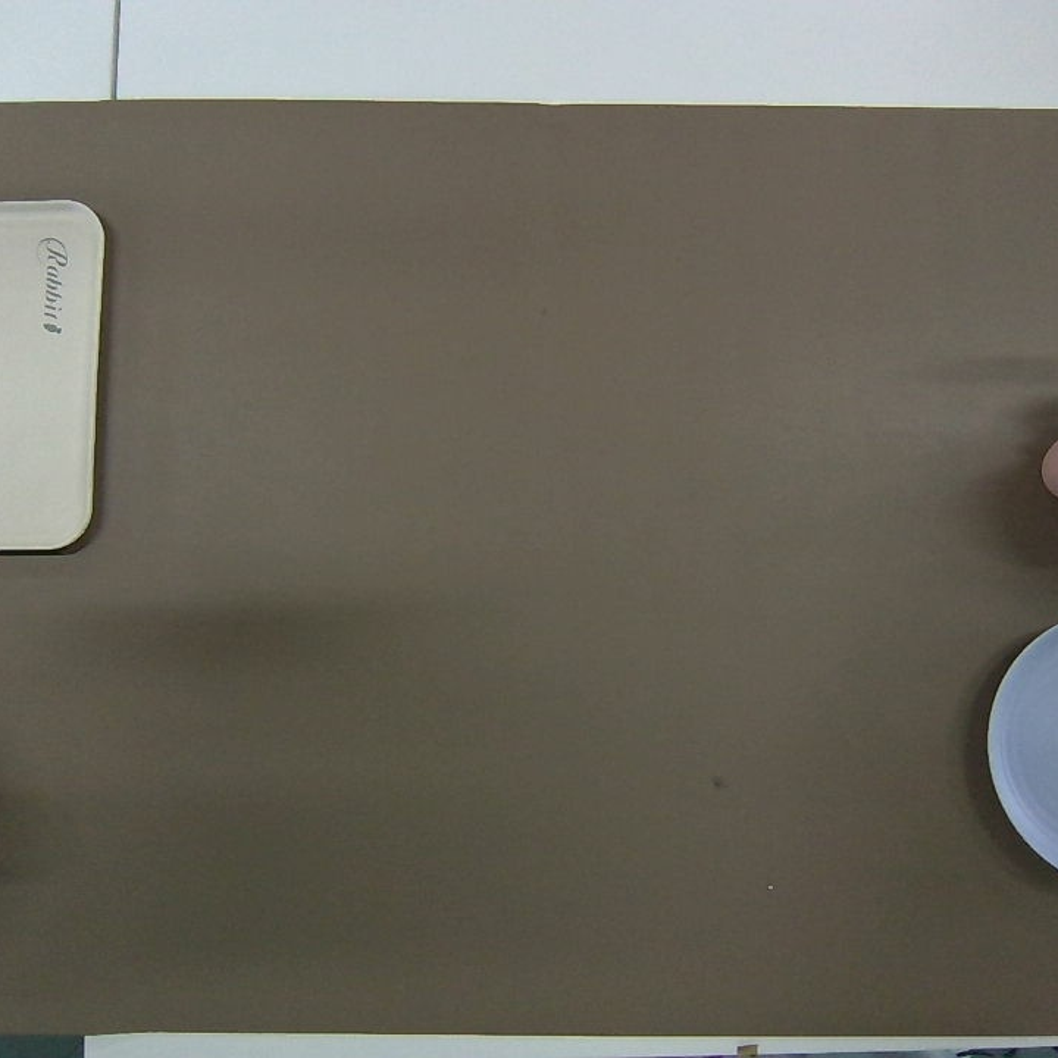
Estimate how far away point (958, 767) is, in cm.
83.8
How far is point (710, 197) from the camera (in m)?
0.891
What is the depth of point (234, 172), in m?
0.892
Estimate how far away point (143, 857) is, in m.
0.824
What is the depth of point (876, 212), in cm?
89.1
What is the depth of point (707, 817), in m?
0.835
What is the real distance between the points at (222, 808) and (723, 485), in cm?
50.2
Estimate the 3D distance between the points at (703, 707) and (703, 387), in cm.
27.4
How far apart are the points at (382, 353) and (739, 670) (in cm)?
41.0
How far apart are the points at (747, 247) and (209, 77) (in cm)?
50.5
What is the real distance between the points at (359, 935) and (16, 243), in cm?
66.2
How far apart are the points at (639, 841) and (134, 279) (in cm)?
64.7
